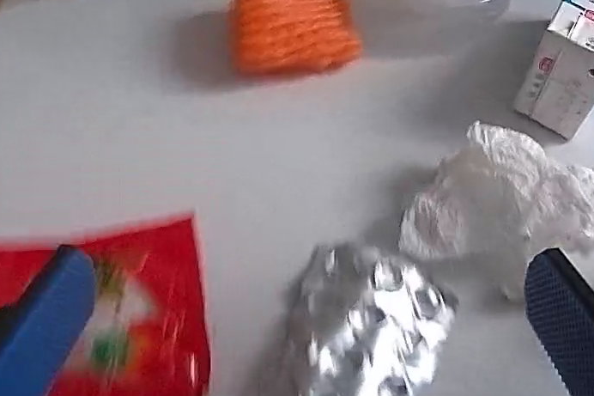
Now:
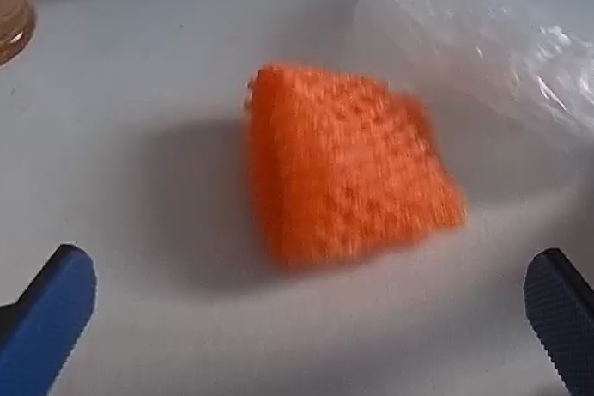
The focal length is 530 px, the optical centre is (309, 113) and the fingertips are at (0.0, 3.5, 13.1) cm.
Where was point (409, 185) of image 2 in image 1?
[324, 29]
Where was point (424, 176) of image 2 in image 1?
[336, 26]
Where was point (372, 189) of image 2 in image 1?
[298, 29]
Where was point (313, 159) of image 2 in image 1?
[261, 8]
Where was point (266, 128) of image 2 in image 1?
[239, 1]
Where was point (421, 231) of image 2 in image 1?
[329, 55]
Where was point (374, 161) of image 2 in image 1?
[302, 15]
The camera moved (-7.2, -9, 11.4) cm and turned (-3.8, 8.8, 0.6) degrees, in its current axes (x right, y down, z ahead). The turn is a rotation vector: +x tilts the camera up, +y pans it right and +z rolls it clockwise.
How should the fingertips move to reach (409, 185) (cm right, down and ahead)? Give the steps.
Match in image 1: (324, 29)
Lens distortion: small
Corrected for the turn = (324, 29) rotated by (3.8, -8.8, -0.6) degrees = (241, -8)
Parallax in y = -8 - 185 = -193 px
Pixels from centre = -8 - 113 = -121 px
Depth = (focal length × move down - pixels from centre × move ahead) / parallax = (530 × (-9) - (-121) × 11.4) / (-193) = (-4770 - (-1379.4)) / (-193) = -3390.6 / (-193) = 17.6 cm
Right of the camera = (x - centre x) × depth / focal length = (409 - 309) × 17.6 / 530 = 3.3 cm
Down from the camera = (y - centre y) × depth / focal length = (185 - 113) × 17.6 / 530 = 2.4 cm
Offset = (right, down, depth) - fingertips = (3.3, 2.4, 17.6) - (0.0, 3.5, 13.1) = (3.3, -1.1, 4.5) cm
Would closing now pinch that exact spot? no
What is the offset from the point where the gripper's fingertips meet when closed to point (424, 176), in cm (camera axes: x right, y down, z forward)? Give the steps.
Match in image 1: (336, 26)
Lens distortion: small
Corrected for the turn = (336, 26) rotated by (3.8, -8.8, -0.6) degrees = (253, -11)
Parallax in y = -11 - 176 = -187 px
Pixels from centre = -11 - 113 = -124 px
Depth = (focal length × move down - pixels from centre × move ahead) / parallax = (530 × (-9) - (-124) × 11.4) / (-187) = (-4770 - (-1413.6)) / (-187) = -3356.4 / (-187) = 17.9 cm
Right of the camera = (x - centre x) × depth / focal length = (424 - 309) × 17.9 / 530 = 3.9 cm
Down from the camera = (y - centre y) × depth / focal length = (176 - 113) × 17.9 / 530 = 2.1 cm
Offset = (right, down, depth) - fingertips = (3.9, 2.1, 17.9) - (0.0, 3.5, 13.1) = (3.9, -1.4, 4.8) cm
Would closing now pinch that exact spot? no
